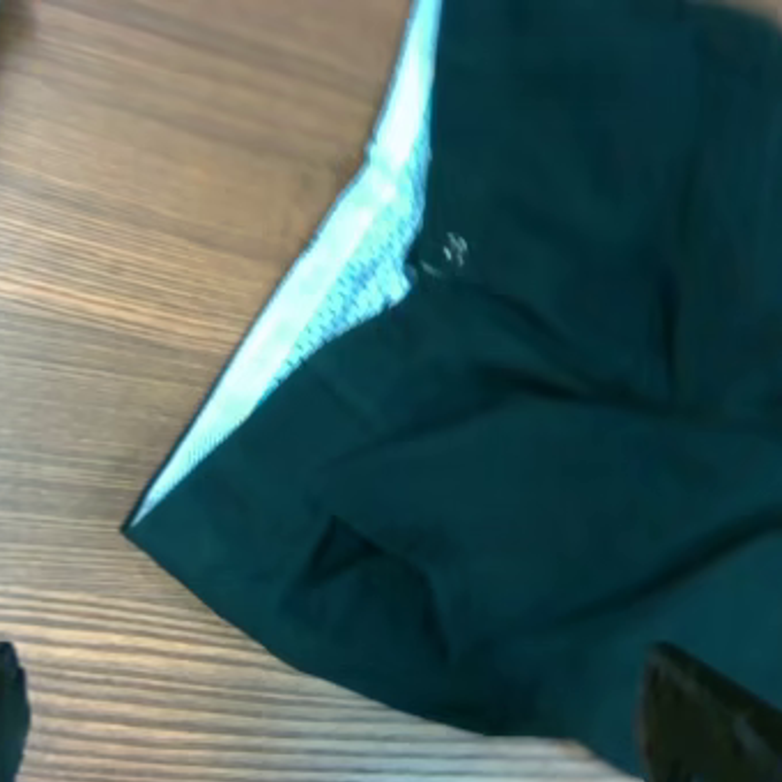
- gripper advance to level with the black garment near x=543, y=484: 29 centimetres.
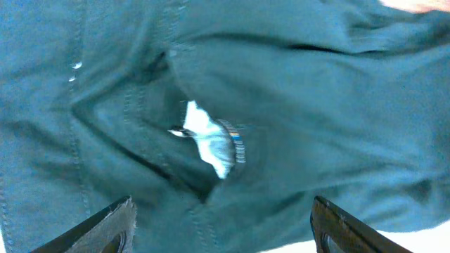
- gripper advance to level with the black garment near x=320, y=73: 13 centimetres.
